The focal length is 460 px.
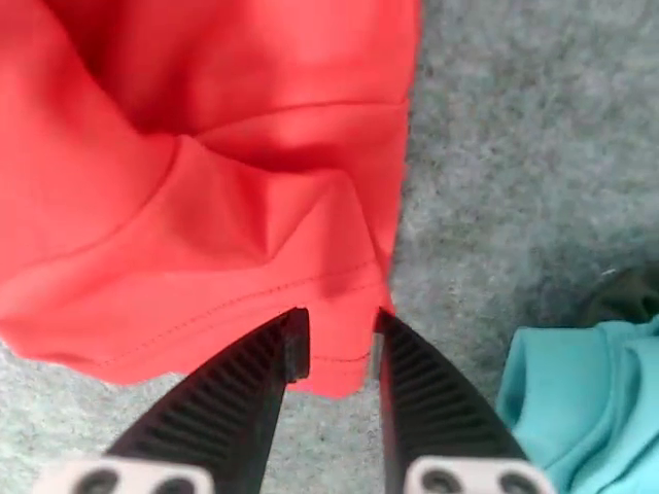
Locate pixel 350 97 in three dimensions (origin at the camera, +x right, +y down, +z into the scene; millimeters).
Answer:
(3, -35, 108)

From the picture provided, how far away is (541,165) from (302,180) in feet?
0.198

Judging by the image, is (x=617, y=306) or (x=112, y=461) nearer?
(x=112, y=461)

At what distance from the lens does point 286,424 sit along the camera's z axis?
0.181 meters

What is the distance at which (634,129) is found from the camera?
11.1 centimetres

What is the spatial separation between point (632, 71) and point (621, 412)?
0.077 meters

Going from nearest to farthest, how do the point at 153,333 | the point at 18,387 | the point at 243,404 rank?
the point at 243,404 → the point at 153,333 → the point at 18,387

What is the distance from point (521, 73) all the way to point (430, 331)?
81 millimetres

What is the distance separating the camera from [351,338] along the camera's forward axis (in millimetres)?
145

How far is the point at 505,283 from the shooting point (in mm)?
138

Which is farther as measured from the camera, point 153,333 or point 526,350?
point 153,333

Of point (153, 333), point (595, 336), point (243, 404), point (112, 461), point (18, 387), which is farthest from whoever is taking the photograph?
point (18, 387)

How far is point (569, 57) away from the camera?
0.342 feet

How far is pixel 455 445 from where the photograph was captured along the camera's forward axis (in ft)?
0.270

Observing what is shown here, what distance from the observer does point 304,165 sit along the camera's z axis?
0.114 meters

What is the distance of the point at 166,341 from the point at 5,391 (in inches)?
3.64

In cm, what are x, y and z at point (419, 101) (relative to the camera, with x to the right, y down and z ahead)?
(1.9, -3.5, 11.2)

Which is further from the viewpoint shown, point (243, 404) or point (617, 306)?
point (617, 306)

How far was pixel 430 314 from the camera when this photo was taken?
0.482 feet

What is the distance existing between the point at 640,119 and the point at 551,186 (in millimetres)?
24

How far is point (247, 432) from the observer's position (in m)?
0.086

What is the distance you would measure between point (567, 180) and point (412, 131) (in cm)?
4.2

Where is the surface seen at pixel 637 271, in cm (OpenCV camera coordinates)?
(8.3, 0.7, 13.0)
